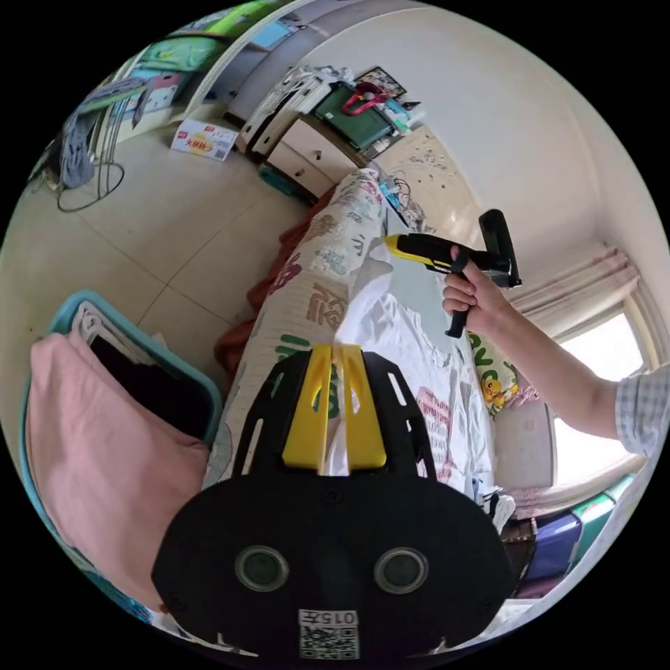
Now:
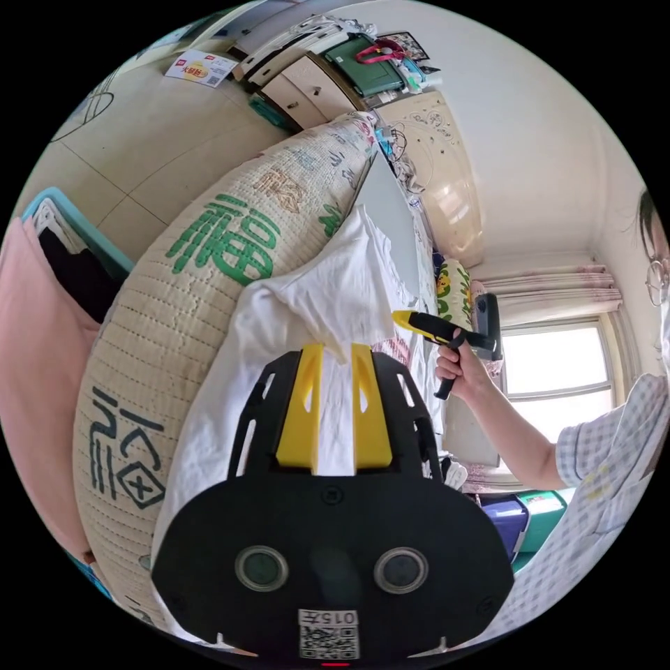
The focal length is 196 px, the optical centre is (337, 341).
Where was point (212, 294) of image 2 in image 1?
hidden
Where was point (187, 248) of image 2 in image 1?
hidden
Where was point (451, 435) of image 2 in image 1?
[502, 466]
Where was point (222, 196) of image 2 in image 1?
[286, 338]
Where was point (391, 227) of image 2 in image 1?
[417, 293]
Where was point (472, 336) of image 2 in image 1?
moved
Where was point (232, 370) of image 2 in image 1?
hidden
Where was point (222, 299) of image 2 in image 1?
hidden
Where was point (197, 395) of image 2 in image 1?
hidden
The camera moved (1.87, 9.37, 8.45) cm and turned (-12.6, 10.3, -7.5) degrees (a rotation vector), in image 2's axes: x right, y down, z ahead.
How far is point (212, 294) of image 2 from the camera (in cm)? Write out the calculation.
Same point in image 1: hidden, so can't triangulate
Depth ≈ 14.6 cm
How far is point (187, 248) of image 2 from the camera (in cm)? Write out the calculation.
Same point in image 1: hidden, so can't triangulate
Depth ≈ 13.4 cm
